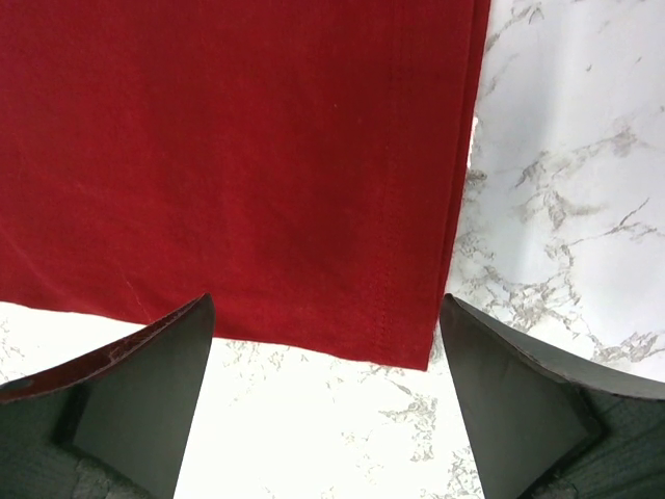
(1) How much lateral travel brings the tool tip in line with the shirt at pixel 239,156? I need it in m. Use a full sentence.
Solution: The lateral offset of the shirt at pixel 239,156 from the gripper fingertips is 0.032 metres to the left.
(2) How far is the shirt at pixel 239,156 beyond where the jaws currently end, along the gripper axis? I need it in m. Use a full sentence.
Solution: To be level with the shirt at pixel 239,156, the gripper must still advance 0.047 metres.
